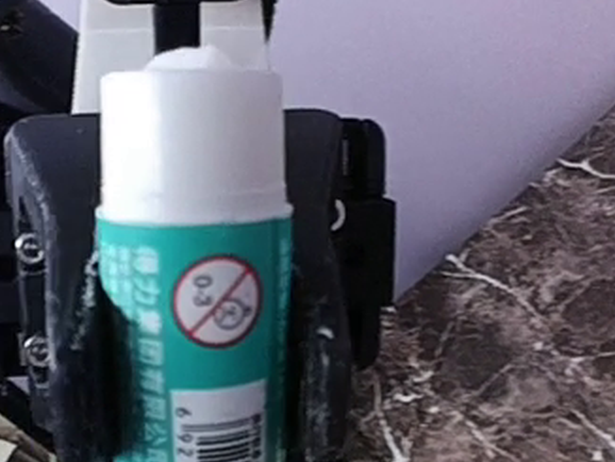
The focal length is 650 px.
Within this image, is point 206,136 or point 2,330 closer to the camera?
point 206,136

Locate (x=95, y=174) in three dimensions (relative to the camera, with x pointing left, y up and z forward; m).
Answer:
(0.034, 0.009, 0.101)

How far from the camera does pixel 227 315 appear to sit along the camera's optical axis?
0.231 ft

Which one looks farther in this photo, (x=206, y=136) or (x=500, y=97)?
(x=500, y=97)

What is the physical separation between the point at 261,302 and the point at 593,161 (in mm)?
637

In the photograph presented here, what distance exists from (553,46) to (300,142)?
0.65 metres

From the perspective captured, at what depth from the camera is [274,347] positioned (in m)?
0.07

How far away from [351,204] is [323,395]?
0.08 meters

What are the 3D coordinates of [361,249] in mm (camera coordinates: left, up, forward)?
(-13, -4, 154)

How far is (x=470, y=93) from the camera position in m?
0.67

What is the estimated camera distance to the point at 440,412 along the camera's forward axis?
1.751ft

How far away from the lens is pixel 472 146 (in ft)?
2.27

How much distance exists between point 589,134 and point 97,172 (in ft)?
2.17

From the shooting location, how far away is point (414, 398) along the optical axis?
0.56 m

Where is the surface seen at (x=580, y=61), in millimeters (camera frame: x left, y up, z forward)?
(-317, 191, 685)

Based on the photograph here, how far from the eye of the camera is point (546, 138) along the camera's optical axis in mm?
705

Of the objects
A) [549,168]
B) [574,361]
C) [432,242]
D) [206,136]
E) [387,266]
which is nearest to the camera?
[206,136]

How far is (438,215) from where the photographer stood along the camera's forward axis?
0.71 meters

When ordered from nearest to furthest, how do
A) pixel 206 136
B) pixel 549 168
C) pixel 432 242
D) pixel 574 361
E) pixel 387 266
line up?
pixel 206 136 < pixel 387 266 < pixel 574 361 < pixel 549 168 < pixel 432 242

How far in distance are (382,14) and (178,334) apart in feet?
1.96

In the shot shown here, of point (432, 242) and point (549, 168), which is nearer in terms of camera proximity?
point (549, 168)

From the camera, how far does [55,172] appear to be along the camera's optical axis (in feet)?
0.34

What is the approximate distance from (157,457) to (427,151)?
636 mm
